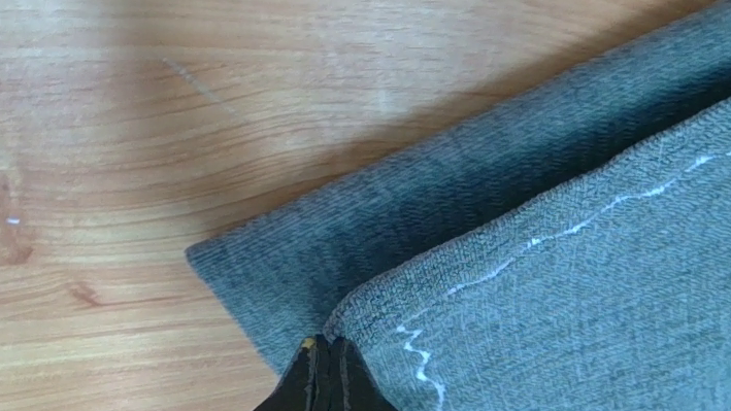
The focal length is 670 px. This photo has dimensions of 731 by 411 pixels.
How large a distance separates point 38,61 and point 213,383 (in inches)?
4.03

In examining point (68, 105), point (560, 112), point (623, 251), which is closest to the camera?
point (68, 105)

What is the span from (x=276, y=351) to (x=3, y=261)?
69 millimetres

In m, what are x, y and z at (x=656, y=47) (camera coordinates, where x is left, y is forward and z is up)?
(-0.066, 0.160, 0.036)

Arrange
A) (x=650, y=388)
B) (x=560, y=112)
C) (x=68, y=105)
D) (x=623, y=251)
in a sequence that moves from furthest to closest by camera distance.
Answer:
(x=650, y=388), (x=623, y=251), (x=560, y=112), (x=68, y=105)

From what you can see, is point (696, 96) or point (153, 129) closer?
point (153, 129)

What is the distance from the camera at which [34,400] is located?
178 mm

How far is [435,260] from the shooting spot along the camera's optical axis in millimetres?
163

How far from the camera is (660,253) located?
0.198m

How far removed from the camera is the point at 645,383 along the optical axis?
23.4 cm

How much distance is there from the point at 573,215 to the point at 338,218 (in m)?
0.063

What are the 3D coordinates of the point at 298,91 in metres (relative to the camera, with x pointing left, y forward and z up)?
(0.015, 0.151, 0.025)

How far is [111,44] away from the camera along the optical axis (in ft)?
0.446

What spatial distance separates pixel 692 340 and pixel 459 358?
8.7cm

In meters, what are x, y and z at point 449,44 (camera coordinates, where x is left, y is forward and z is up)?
(-0.018, 0.155, 0.036)

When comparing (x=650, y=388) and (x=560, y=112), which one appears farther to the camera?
(x=650, y=388)

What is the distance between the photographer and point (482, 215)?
6.60 inches

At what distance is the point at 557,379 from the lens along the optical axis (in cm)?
21.8

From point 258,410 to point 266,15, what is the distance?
8.2cm

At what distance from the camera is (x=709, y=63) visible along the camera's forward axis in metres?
0.163

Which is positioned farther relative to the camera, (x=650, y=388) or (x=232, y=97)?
(x=650, y=388)

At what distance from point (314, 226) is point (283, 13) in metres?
0.047

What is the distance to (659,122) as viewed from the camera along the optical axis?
0.554ft
